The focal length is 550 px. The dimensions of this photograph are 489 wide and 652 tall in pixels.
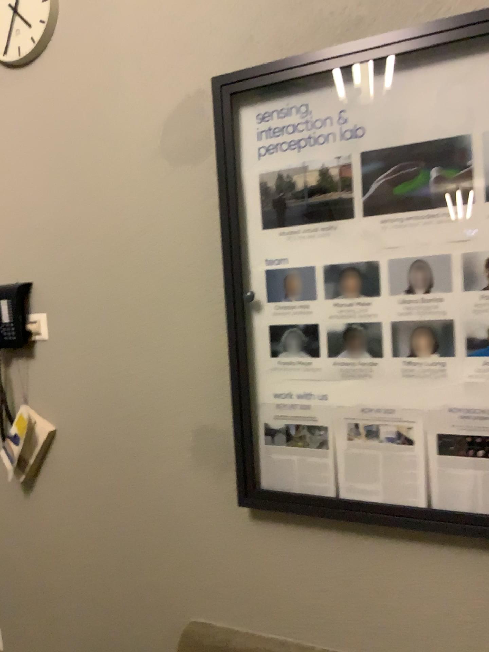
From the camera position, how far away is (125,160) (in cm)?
161

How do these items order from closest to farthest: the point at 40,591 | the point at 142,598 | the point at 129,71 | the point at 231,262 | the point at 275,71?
the point at 275,71
the point at 231,262
the point at 129,71
the point at 142,598
the point at 40,591

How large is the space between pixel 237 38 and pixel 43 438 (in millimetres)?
1371

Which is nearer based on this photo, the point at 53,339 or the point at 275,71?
the point at 275,71

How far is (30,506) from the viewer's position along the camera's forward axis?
1898mm

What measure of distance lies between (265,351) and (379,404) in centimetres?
32

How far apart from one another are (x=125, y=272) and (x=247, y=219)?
0.43 meters

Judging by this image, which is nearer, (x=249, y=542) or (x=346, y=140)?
(x=346, y=140)

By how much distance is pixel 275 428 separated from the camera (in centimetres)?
144

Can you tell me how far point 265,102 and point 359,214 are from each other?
39 centimetres

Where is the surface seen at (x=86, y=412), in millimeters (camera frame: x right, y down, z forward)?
(-502, 300, 1749)

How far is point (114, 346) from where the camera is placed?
1675mm

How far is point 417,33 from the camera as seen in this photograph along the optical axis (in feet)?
4.00

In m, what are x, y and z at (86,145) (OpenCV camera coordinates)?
(-0.48, -0.53, 1.67)

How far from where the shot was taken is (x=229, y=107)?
1.43 meters

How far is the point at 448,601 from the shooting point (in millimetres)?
1290

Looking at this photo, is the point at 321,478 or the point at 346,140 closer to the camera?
the point at 346,140

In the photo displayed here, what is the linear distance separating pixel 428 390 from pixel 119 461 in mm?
963

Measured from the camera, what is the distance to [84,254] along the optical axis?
1706mm

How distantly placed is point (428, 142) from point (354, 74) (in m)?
0.24

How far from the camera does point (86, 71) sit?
165 centimetres

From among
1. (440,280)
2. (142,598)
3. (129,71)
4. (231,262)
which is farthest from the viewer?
(142,598)

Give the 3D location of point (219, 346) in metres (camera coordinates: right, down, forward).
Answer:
(-0.07, 0.08, 1.51)
